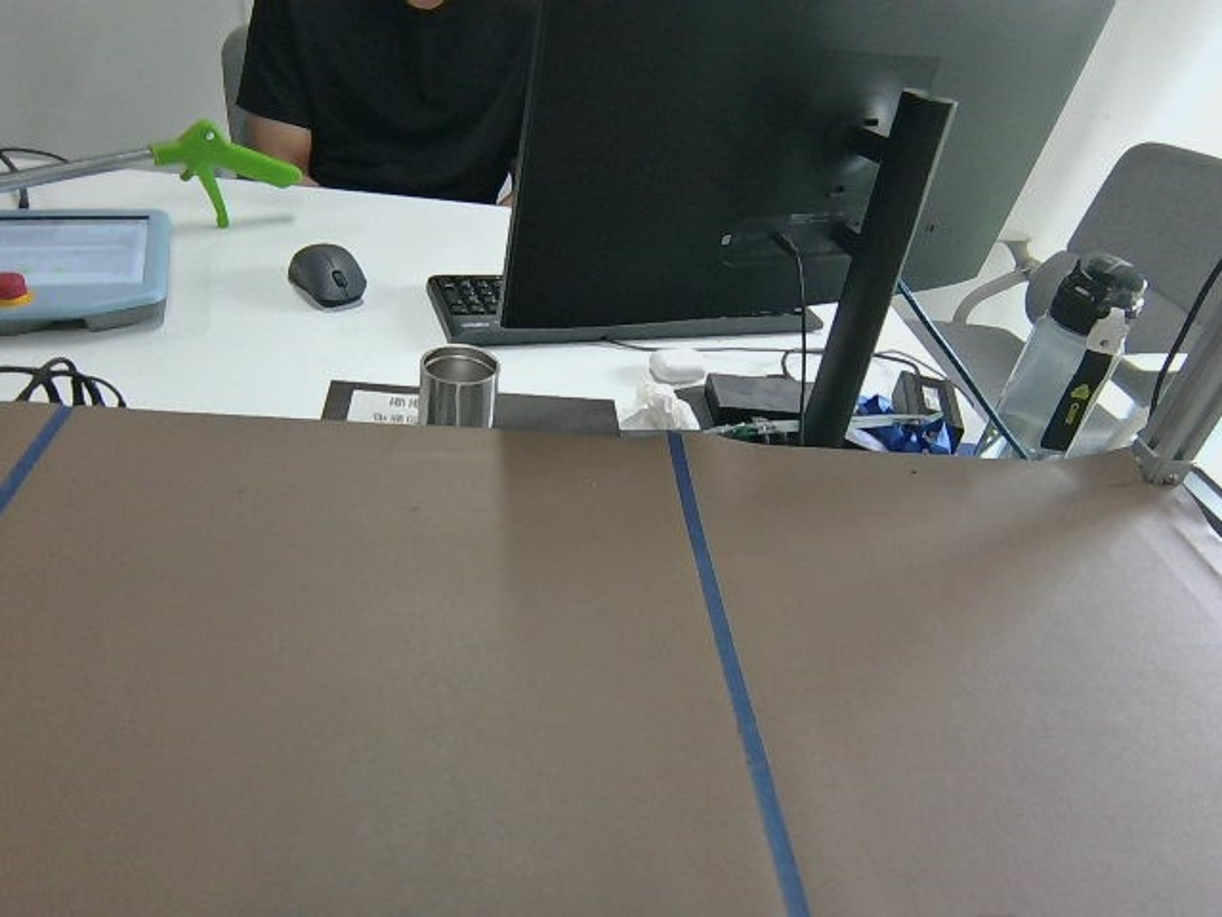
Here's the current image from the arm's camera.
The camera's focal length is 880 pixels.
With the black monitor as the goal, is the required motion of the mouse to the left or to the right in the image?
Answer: Right.
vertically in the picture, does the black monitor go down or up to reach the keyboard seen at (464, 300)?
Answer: Down.
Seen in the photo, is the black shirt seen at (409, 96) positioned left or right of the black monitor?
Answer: Left.
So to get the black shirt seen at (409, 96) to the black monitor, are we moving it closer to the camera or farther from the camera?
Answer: Closer.
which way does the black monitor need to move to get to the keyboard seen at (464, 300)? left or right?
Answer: Left.
